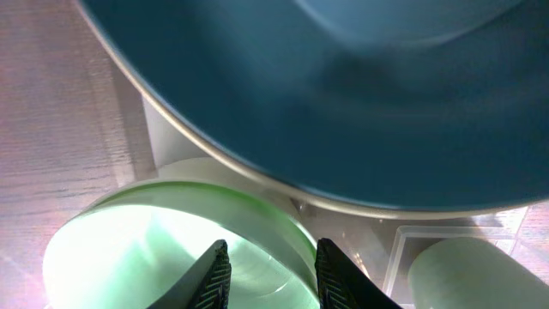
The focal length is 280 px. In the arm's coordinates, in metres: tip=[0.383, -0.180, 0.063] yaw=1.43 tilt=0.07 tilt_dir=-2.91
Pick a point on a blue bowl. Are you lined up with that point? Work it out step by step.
Blue bowl: at (401, 131)
Going straight down, the gripper lands at: (277, 166)
Error right in the picture ≈ 0.050 m
Error up in the picture ≈ 0.034 m
Picture right, in the arm's axes = (cos(yaw), sin(yaw)) = (cos(1.43), sin(1.43)) = (0.140, 0.990)
Picture up, in the arm's axes = (-sin(yaw), cos(yaw)) = (-0.990, 0.140)
Move = error right × picture right + error up × picture up = 0.050 × (0.140, 0.990) + 0.034 × (-0.990, 0.140) = (-0.027, 0.054) m
Target = tip + move = (0.383, -0.180) + (-0.027, 0.054) = (0.356, -0.126) m
Distance to move = √((-0.027)² + 0.054²) = 0.060 m
Lined up (within 0.02 m)? 0.060 ≥ 0.02, so no
